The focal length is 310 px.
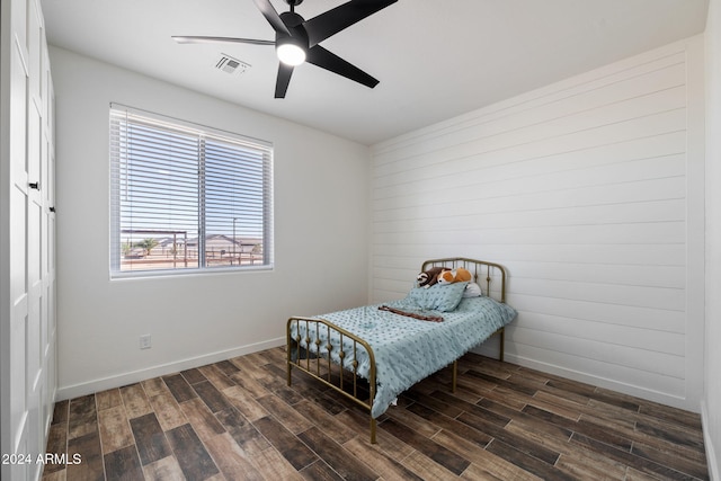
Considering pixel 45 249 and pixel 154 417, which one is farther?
pixel 154 417

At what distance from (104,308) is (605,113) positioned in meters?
4.55

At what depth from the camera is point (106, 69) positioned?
2.59 meters

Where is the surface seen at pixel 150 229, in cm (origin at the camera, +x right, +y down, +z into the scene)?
(-194, -10, 285)

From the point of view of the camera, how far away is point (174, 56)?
97.8 inches

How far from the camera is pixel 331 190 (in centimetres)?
421

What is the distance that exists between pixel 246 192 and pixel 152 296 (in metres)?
1.40

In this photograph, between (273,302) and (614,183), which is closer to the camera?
(614,183)

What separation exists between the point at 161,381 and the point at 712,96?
14.6ft

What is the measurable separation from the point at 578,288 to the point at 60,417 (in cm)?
417

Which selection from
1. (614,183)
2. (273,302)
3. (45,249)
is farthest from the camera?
(273,302)

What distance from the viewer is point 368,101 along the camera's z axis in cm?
327

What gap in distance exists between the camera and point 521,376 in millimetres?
2881

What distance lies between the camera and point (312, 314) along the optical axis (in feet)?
13.1

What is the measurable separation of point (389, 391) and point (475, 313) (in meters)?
1.30

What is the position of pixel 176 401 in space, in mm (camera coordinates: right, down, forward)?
(-1436, 1256, 2406)

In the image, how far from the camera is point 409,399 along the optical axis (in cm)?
246

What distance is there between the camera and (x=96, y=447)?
6.13ft

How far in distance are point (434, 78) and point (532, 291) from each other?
224 centimetres

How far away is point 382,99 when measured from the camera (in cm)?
322

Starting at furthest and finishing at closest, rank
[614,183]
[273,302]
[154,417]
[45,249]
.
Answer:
[273,302], [614,183], [154,417], [45,249]

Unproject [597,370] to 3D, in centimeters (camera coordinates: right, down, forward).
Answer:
(205, 112, 267)
